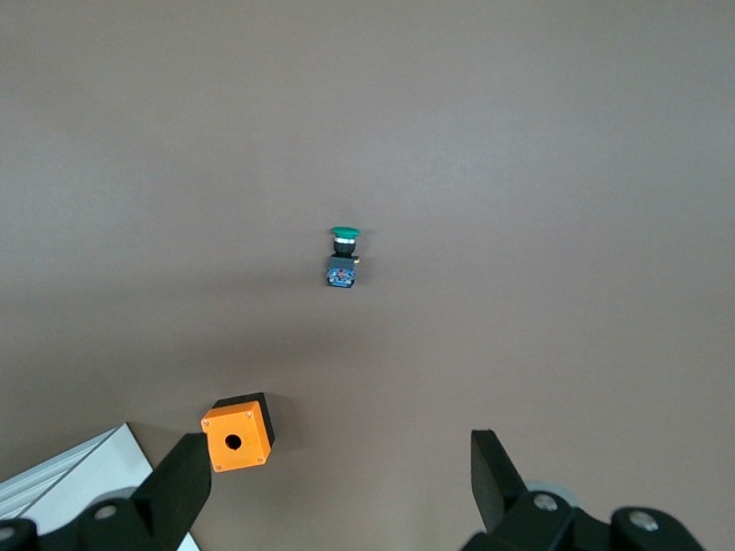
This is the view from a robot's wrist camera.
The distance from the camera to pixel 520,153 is 588 mm.
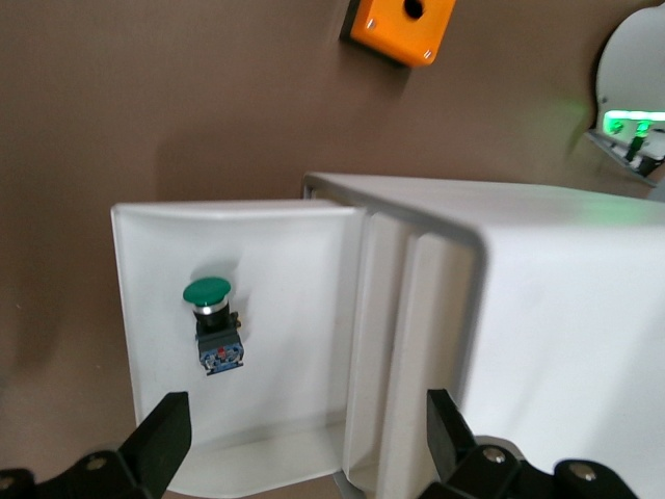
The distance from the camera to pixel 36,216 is 359 mm.
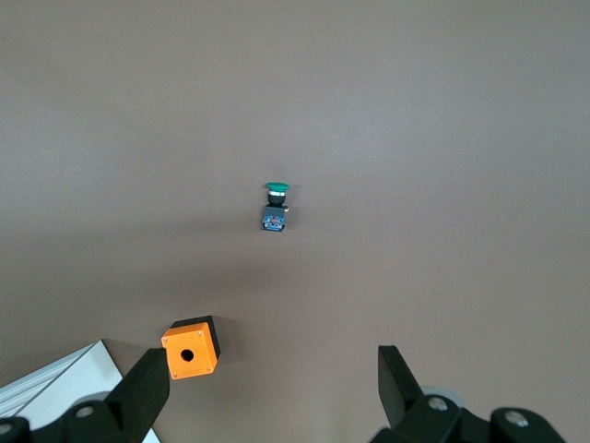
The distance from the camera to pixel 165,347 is 588 mm.
